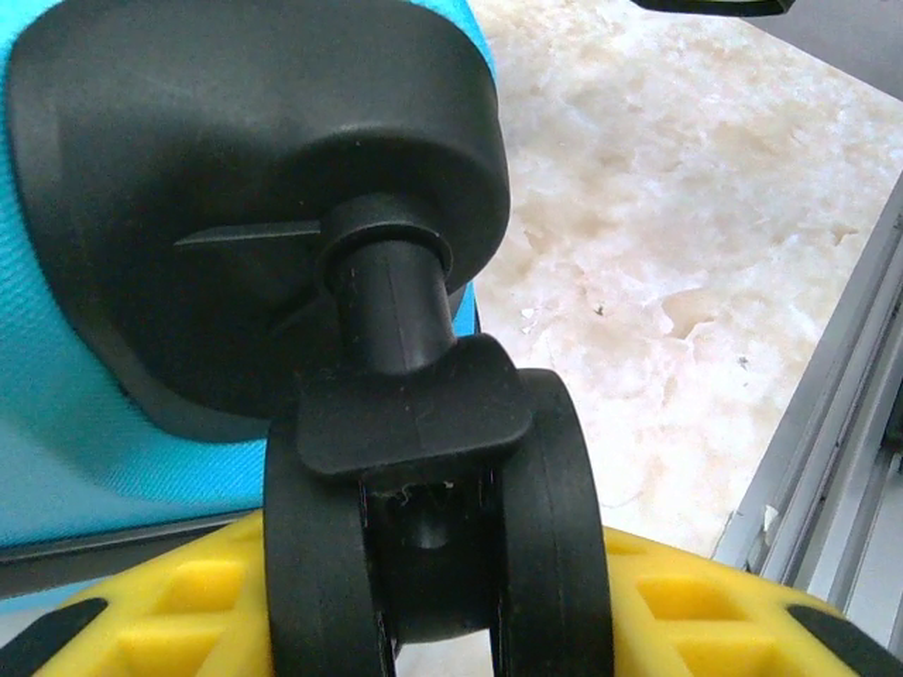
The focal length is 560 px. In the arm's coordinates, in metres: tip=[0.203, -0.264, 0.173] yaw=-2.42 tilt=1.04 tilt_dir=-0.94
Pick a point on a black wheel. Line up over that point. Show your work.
Black wheel: pixel (553, 626)
Going straight down, the gripper lands at: (446, 545)
Gap right in the picture ≈ 0.007 m
Gap up in the picture ≈ -0.016 m
Picture right, in the arm's axes = (cos(yaw), sin(yaw)) = (cos(-2.42), sin(-2.42)) = (-0.751, -0.661)
Picture up, in the arm's axes = (-sin(yaw), cos(yaw)) = (0.661, -0.751)
Move = gap right · picture right + gap up · picture up = 0.007 · (-0.751, -0.661) + (-0.016) · (0.661, -0.751) = (-0.016, 0.007) m
Target = tip + move = (0.203, -0.264) + (-0.016, 0.007) = (0.187, -0.257) m
Distance to move = √((-0.016)² + 0.007²) = 0.017 m
Lined up before the move (within 0.02 m)? 0.017 < 0.02, so yes
